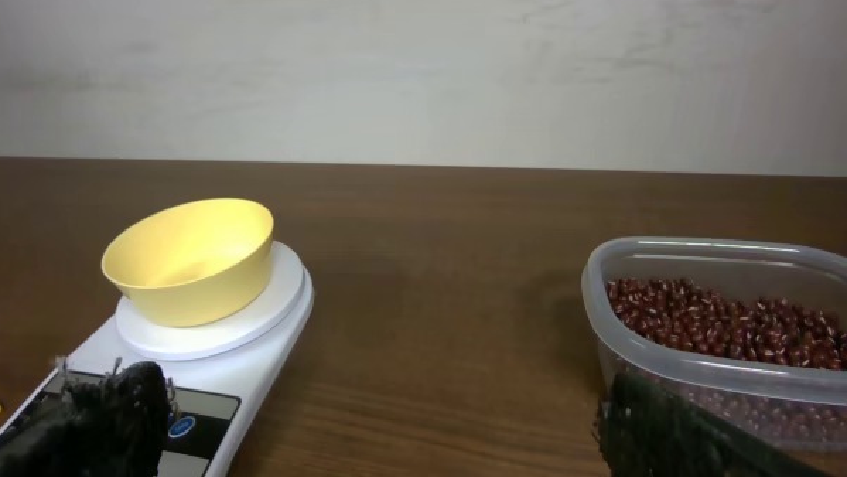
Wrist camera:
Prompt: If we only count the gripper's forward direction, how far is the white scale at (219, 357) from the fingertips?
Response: Something like 6.8 inches.

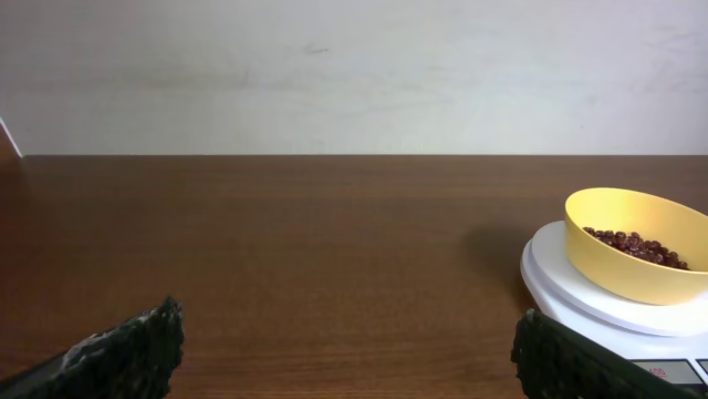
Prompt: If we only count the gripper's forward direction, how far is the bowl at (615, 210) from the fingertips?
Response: Something like 9.3 inches.

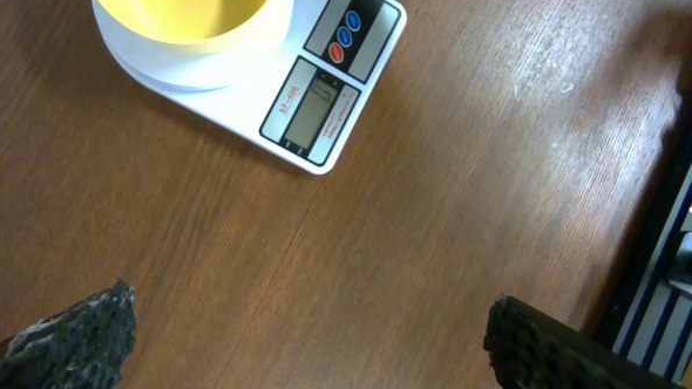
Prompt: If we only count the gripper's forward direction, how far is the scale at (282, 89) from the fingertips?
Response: Something like 8.4 inches.

